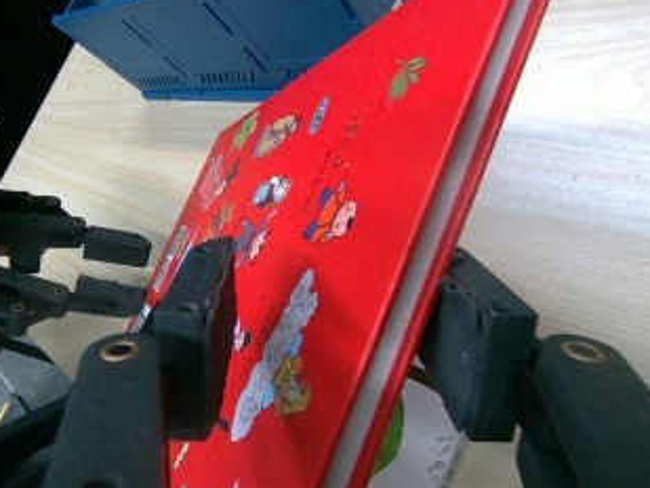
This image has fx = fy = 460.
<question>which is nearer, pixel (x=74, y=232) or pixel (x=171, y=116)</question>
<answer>pixel (x=74, y=232)</answer>
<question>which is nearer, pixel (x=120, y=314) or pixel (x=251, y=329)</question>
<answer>pixel (x=251, y=329)</answer>
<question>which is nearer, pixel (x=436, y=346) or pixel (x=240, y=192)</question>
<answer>pixel (x=436, y=346)</answer>
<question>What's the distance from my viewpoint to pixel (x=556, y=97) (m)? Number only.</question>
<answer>0.213</answer>
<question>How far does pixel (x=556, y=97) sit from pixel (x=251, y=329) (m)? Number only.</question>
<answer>0.177</answer>
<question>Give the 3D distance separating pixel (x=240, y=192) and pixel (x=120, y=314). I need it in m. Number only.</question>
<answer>0.121</answer>
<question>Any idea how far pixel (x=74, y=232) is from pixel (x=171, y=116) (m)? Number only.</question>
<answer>0.141</answer>
